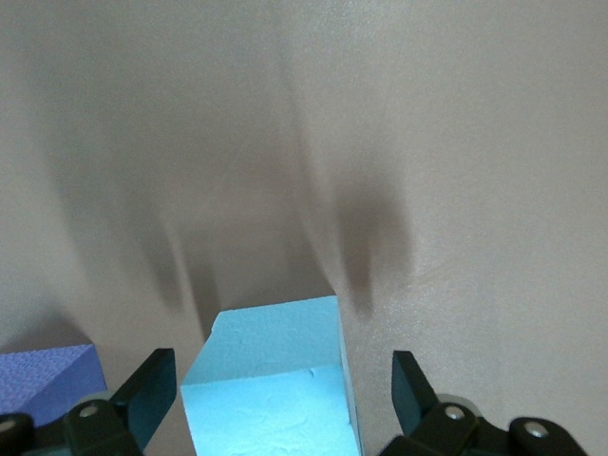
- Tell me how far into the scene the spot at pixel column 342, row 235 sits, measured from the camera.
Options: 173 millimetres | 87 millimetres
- 173 millimetres
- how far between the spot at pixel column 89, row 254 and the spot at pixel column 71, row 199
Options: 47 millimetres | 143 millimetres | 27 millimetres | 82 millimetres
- 27 millimetres
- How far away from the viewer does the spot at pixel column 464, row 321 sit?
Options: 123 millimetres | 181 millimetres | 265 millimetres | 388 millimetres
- 181 millimetres
